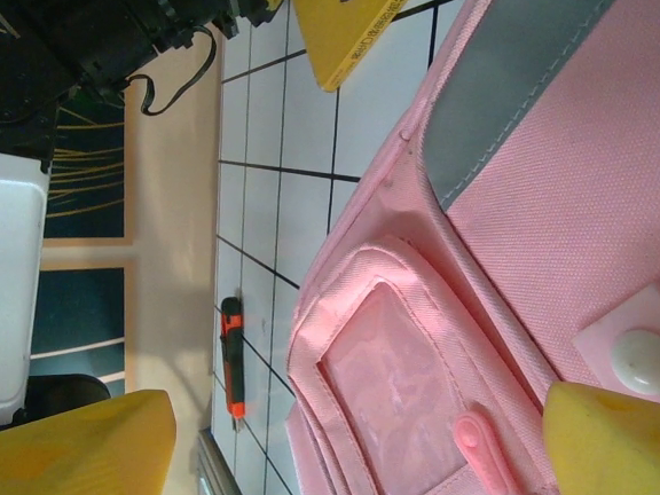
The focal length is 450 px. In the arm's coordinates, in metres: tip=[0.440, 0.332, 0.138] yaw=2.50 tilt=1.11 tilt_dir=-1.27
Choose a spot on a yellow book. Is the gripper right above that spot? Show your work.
Yellow book: pixel (347, 1)
Spot straight below the gripper: (538, 374)
Gap right in the picture ≈ -0.154 m
Gap up in the picture ≈ 0.209 m
Picture right, in the arm's axes = (cos(yaw), sin(yaw)) = (cos(2.50), sin(2.50)) = (-0.801, 0.598)
Picture up, in the arm's axes = (-sin(yaw), cos(yaw)) = (-0.598, -0.801)
Move = gap right × picture right + gap up × picture up = -0.154 × (-0.801, 0.598) + 0.209 × (-0.598, -0.801) = (-0.002, -0.260) m
Goal = tip + move = (0.440, 0.332) + (-0.002, -0.260) = (0.438, 0.072) m
Length of the move = √((-0.002)² + (-0.260)²) = 0.260 m
Lined up (within 0.02 m)? 0.260 ≥ 0.02, so no
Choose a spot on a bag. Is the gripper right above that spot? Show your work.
Bag: pixel (537, 188)
Spot straight below the gripper: (538, 374)
Gap right in the picture ≈ 0.004 m
Gap up in the picture ≈ 0.051 m
Picture right, in the arm's axes = (cos(yaw), sin(yaw)) = (cos(2.50), sin(2.50)) = (-0.801, 0.598)
Picture up, in the arm's axes = (-sin(yaw), cos(yaw)) = (-0.598, -0.801)
Move = gap right × picture right + gap up × picture up = 0.004 × (-0.801, 0.598) + 0.051 × (-0.598, -0.801) = (-0.034, -0.038) m
Goal = tip + move = (0.440, 0.332) + (-0.034, -0.038) = (0.406, 0.294) m
Length of the move = √((-0.034)² + (-0.038)²) = 0.051 m
Lined up (within 0.02 m)? 0.051 ≥ 0.02, so no
